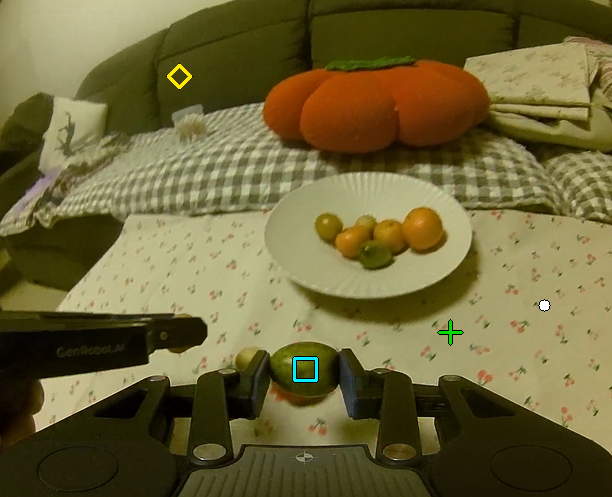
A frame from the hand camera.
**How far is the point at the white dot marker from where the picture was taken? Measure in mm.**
234 mm

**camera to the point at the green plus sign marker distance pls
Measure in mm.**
238 mm

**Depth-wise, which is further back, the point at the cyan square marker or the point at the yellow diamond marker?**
the point at the yellow diamond marker

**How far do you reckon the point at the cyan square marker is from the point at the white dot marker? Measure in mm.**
246 mm

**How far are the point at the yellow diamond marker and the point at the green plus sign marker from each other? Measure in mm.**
1101 mm

